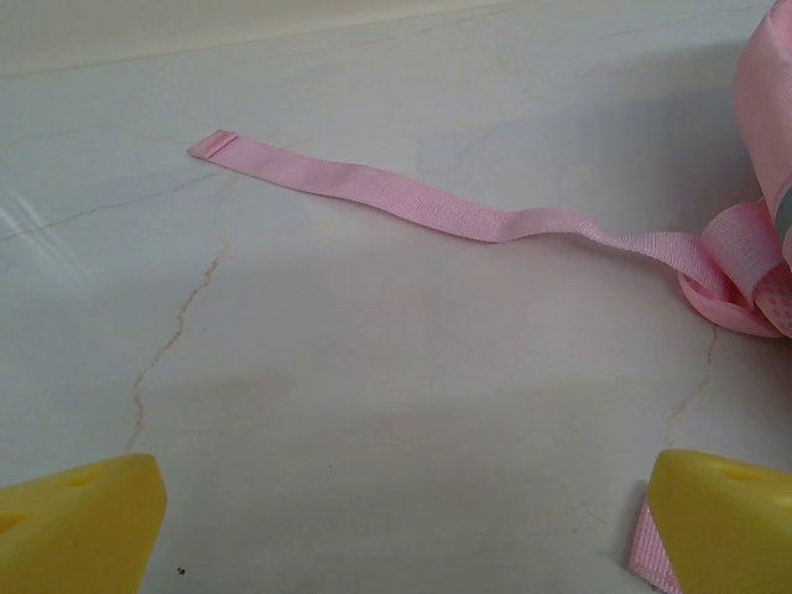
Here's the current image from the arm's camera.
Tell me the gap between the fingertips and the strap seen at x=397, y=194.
0.164 m
